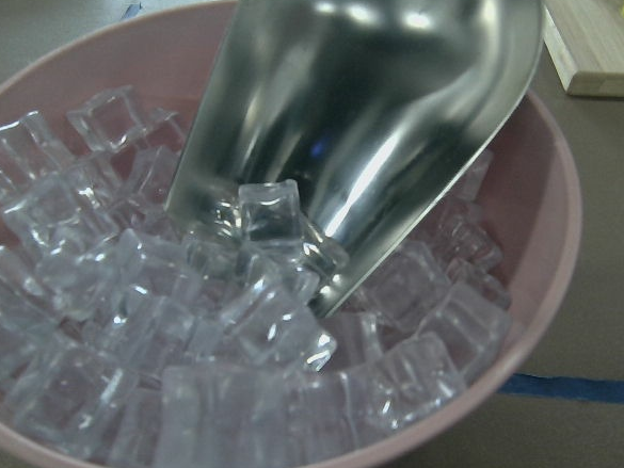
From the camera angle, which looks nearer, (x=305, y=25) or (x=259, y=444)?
(x=259, y=444)

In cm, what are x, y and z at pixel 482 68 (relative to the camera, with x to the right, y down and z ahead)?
(5.9, -5.7, 17.2)

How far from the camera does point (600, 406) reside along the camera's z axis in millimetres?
199

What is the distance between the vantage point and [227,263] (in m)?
0.165

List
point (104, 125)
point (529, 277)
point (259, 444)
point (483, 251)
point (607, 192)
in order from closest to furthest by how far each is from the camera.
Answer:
point (259, 444), point (529, 277), point (483, 251), point (104, 125), point (607, 192)

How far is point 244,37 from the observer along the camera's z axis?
0.585 feet

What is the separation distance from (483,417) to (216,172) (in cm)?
14.2

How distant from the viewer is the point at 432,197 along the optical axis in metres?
0.159

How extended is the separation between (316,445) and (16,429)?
73mm

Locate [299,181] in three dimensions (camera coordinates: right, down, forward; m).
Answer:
(-0.004, -0.018, 0.175)

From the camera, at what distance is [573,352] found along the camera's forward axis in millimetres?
215

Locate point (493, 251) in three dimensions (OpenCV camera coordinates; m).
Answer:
(0.068, 0.006, 0.185)

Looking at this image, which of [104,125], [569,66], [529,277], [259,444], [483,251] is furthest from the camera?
[569,66]

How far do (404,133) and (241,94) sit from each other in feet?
0.197

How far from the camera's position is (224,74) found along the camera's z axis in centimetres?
18.1

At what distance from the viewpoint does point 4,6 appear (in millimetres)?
437

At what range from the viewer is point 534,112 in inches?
6.66

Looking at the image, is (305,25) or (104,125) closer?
(305,25)

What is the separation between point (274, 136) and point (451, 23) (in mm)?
73

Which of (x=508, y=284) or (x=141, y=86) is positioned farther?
(x=141, y=86)

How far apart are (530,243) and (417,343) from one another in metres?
0.065

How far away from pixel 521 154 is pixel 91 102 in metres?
0.173

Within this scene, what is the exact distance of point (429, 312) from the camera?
14.4 cm
